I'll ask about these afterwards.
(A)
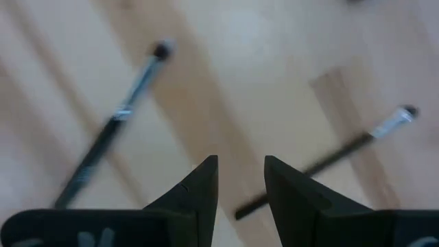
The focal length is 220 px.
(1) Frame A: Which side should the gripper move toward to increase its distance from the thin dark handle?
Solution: left
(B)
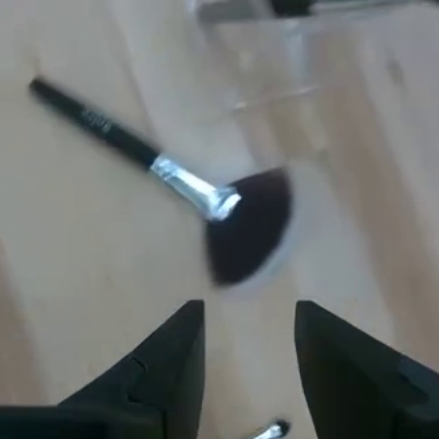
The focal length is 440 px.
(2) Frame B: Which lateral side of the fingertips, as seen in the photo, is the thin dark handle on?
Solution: left
